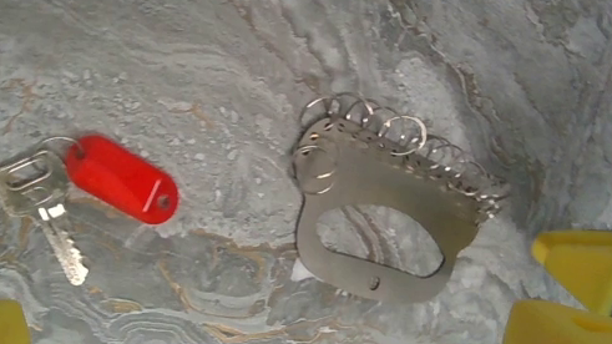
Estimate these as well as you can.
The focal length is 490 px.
Relative to the key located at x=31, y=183, the gripper is on the right.
Horizontal side of the fingertips where the red tag appears: left
